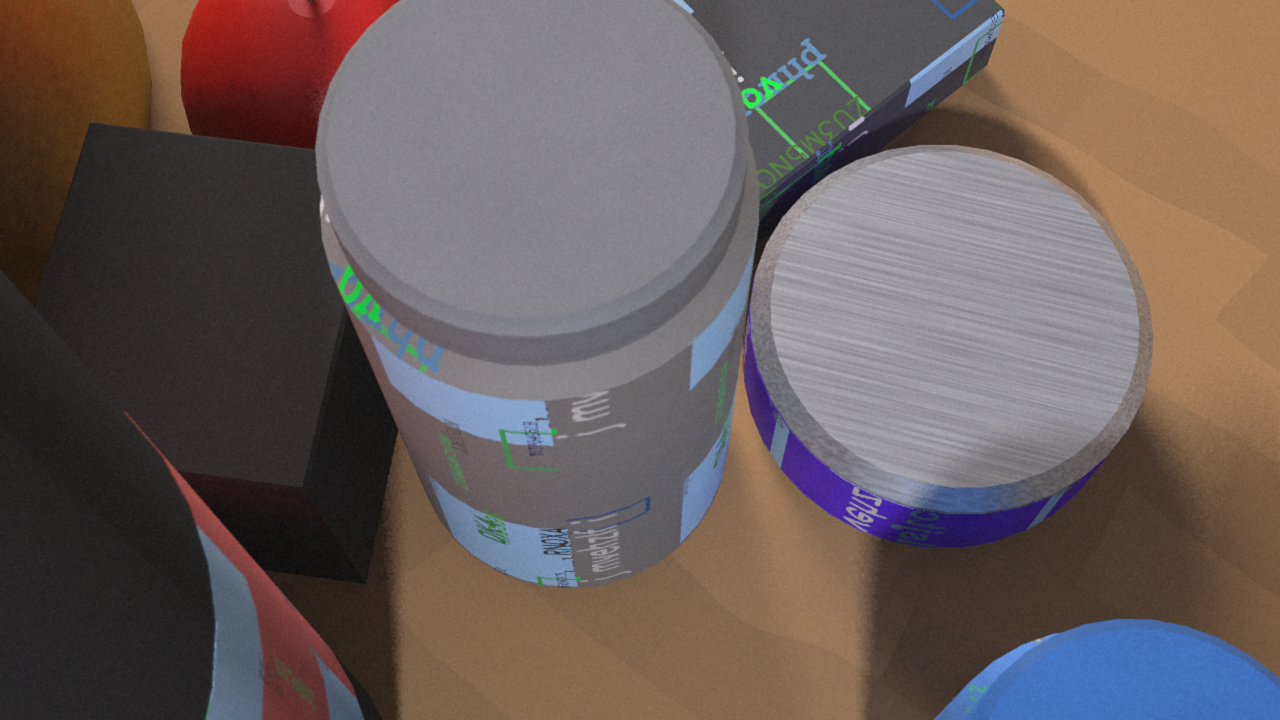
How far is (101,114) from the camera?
36.0 centimetres

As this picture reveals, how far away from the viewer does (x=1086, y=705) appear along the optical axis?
0.792 feet

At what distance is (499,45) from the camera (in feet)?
0.788

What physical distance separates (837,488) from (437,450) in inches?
3.73

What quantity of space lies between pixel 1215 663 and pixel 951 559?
111mm

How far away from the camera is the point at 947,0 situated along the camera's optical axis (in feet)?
1.240

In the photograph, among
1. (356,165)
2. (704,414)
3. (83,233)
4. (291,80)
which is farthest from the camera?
(291,80)

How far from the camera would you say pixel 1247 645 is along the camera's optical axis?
1.134 feet

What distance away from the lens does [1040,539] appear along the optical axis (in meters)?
0.355

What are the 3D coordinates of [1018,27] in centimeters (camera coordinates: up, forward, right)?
(8.4, 40.5, 9.5)

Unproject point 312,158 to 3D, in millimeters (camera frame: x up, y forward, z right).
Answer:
(39, 315, -64)

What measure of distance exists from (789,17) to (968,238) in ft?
0.237

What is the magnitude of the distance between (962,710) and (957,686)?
0.086 m

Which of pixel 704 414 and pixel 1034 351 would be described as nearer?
pixel 704 414

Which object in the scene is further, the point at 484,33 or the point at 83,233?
the point at 83,233

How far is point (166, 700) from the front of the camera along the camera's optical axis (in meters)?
0.172

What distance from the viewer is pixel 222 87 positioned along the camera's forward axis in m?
0.336
